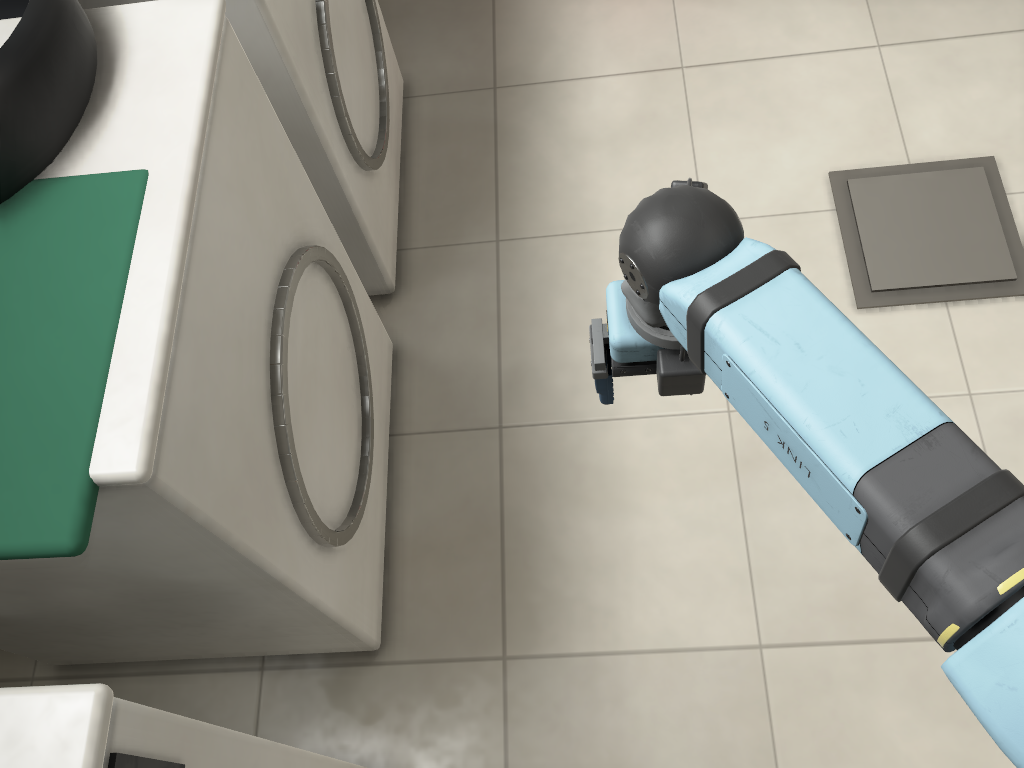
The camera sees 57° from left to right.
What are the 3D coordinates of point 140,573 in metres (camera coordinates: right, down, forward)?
(-0.446, 0.228, 1.129)

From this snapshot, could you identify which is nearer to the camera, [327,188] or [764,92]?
[327,188]

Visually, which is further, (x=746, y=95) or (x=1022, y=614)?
(x=746, y=95)

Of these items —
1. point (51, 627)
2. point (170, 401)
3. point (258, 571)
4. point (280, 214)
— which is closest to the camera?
point (170, 401)

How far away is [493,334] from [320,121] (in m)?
0.554

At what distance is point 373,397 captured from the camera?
5.485ft

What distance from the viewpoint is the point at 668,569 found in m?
1.600

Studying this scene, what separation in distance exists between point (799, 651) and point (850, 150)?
1026 mm

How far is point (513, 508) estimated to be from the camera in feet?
5.523

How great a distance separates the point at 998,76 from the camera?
6.439 feet

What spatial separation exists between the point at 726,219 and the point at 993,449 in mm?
1290

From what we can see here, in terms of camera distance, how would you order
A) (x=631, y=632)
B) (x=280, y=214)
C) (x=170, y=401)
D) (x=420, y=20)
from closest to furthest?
(x=170, y=401) < (x=280, y=214) < (x=631, y=632) < (x=420, y=20)

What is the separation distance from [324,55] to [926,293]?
116.0 cm

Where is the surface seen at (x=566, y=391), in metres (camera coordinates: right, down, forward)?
(0.103, 0.014, 1.772)

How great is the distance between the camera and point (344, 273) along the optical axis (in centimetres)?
148.7

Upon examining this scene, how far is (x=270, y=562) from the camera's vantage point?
3.709 feet

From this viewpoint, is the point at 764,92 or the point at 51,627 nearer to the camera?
the point at 51,627

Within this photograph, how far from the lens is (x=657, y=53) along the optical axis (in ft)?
6.925

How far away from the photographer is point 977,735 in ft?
4.689

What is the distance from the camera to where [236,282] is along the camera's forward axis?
1089 millimetres

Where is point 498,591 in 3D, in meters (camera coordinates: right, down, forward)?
(-0.023, 0.358, 1.621)

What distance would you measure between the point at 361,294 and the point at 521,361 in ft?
1.139

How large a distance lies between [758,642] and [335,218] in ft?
3.360
